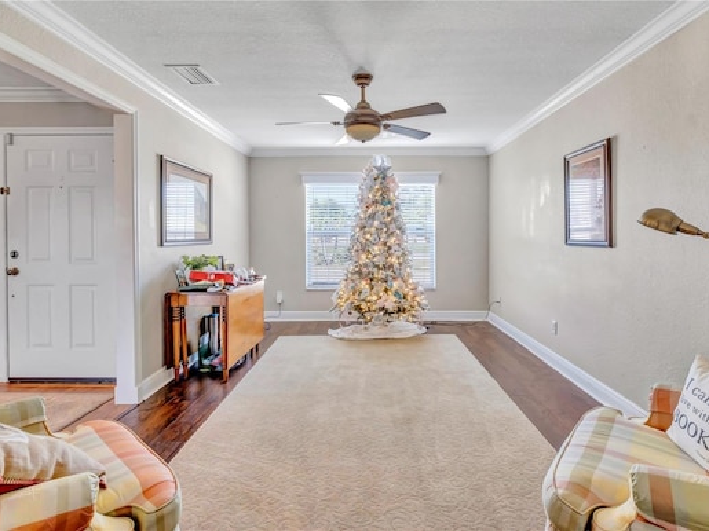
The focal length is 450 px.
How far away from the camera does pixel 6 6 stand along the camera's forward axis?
91.7 inches

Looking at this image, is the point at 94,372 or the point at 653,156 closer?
the point at 653,156

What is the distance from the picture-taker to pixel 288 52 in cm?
309

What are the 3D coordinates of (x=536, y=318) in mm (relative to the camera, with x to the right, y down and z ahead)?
(1955, 569, 4717)

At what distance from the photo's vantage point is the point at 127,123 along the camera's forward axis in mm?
3435

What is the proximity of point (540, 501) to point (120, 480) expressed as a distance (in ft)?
5.81

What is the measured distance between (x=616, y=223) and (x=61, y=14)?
12.3 feet

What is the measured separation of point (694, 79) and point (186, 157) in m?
4.09

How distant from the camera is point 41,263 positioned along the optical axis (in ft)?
13.0

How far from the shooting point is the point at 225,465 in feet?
8.12

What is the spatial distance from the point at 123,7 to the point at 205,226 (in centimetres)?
265

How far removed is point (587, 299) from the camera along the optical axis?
11.7ft

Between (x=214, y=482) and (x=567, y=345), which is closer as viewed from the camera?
(x=214, y=482)

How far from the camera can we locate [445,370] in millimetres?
4104

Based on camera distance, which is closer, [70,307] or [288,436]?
[288,436]

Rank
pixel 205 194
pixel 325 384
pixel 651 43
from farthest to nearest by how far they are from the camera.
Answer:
pixel 205 194, pixel 325 384, pixel 651 43

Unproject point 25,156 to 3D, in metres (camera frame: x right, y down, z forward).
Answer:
(-2.80, -0.94, 3.94)

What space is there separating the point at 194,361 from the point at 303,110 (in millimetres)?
2721

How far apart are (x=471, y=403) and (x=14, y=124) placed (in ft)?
14.5

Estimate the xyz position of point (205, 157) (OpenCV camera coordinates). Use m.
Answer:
(-1.63, -1.19, 5.00)

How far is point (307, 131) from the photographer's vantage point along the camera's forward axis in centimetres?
541

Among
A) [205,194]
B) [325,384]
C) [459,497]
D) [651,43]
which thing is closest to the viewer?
[459,497]

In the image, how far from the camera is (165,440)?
2822mm
